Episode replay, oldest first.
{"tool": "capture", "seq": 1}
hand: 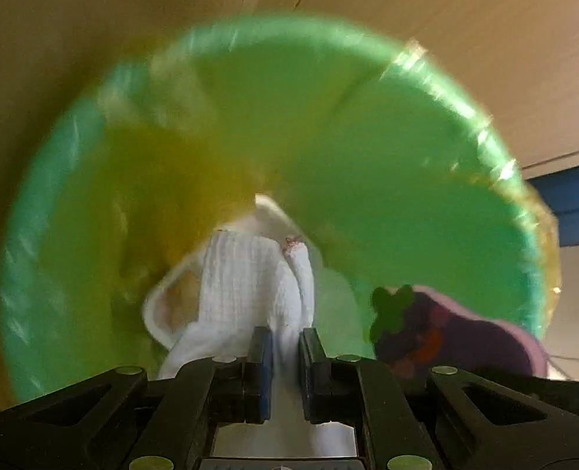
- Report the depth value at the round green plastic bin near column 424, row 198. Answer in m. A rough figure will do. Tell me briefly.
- Maybe 0.31 m.
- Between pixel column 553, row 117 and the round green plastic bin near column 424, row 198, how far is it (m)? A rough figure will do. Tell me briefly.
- Around 0.22 m.
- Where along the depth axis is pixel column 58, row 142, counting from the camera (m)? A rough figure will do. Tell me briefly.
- That's 0.18 m.
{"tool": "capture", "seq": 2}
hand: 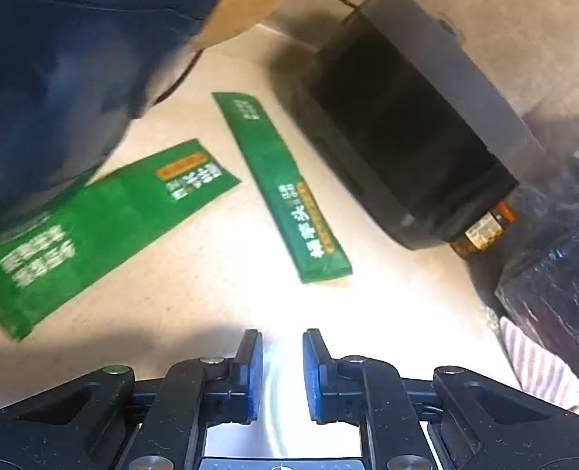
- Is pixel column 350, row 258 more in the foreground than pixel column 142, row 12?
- Nope
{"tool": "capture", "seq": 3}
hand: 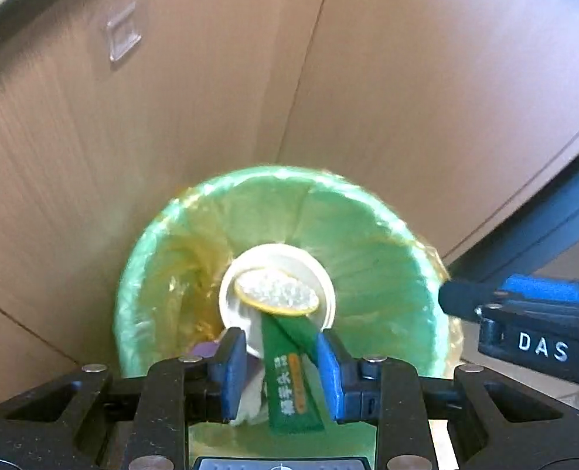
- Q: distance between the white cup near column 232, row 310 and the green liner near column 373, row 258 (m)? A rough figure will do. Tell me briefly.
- Best guess: 0.19 m.
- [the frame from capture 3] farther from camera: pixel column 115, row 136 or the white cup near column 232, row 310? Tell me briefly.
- It's the white cup near column 232, row 310.
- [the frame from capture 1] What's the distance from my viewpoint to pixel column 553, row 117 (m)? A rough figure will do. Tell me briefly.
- Pixel column 553, row 117 sits about 0.39 m away.
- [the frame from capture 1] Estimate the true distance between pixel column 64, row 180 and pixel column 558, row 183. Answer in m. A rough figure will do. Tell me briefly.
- I'd say 0.54 m.
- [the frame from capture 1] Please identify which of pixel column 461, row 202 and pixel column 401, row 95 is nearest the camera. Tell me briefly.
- Pretty sure it's pixel column 401, row 95.
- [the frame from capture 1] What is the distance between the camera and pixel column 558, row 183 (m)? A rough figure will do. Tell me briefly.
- Somewhere near 0.49 m.
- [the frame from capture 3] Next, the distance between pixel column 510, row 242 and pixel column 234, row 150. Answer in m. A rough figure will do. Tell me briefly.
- I'd say 0.49 m.
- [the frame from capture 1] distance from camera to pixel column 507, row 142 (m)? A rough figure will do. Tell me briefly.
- Pixel column 507, row 142 sits about 0.47 m away.
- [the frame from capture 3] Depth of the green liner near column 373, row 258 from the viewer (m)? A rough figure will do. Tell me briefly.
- 0.52 m.
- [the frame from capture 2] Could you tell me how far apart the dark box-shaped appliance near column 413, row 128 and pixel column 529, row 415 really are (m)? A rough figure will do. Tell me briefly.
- My estimate is 0.45 m.
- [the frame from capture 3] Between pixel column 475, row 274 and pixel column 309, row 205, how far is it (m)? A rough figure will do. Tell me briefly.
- About 0.45 m.
